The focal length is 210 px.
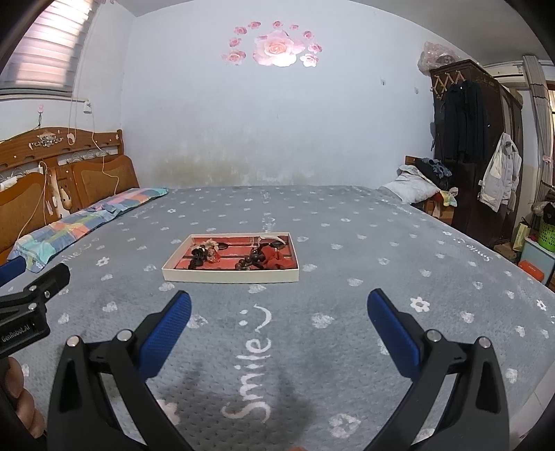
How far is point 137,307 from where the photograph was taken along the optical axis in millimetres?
353

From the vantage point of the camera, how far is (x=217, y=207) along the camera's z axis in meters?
1.135

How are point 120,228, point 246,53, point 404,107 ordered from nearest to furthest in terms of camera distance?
point 120,228
point 246,53
point 404,107

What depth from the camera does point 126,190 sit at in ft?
4.759

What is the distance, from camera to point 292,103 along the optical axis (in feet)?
5.044

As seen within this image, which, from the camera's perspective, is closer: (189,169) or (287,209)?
(287,209)

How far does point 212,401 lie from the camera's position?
0.629 feet

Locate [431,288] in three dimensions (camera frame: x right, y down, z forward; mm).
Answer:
(364, 143, 396)

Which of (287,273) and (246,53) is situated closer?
(287,273)

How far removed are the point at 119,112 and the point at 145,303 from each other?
6.635ft

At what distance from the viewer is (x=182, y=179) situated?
1707mm

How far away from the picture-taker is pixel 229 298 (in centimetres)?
41.4

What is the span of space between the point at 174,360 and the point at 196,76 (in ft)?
6.436

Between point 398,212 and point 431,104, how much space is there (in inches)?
63.53

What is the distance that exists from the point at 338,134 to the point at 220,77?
1.118 metres

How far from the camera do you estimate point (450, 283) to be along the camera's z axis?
39.9 cm

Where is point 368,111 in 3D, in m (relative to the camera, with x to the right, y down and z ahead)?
(0.806, -1.029, 1.571)

